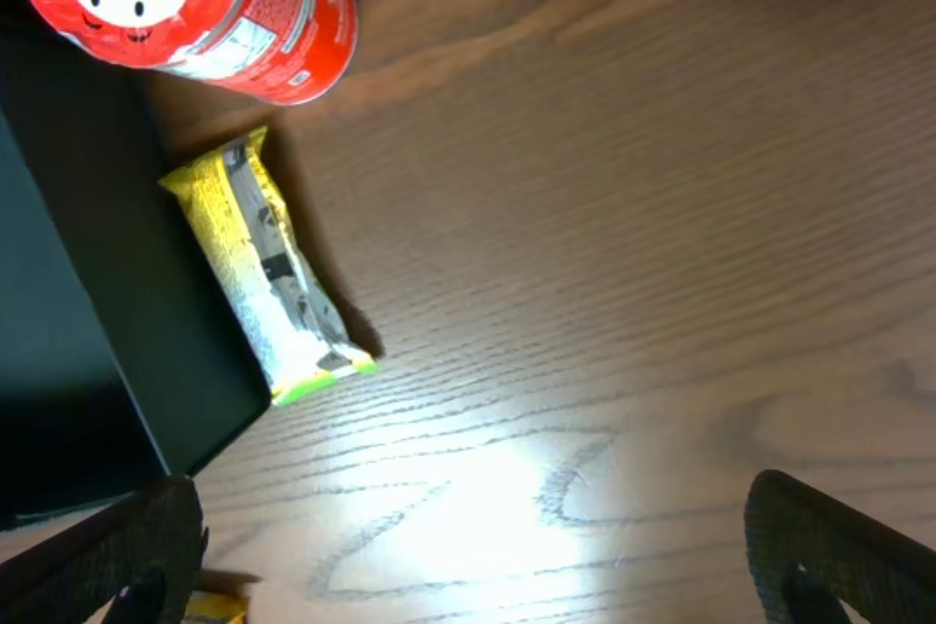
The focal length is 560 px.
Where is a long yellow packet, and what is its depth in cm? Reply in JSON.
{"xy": [224, 189], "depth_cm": 24.5}
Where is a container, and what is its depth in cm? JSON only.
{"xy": [267, 49], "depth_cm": 18.6}
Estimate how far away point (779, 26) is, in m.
0.227
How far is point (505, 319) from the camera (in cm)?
26.8
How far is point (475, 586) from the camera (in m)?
0.304
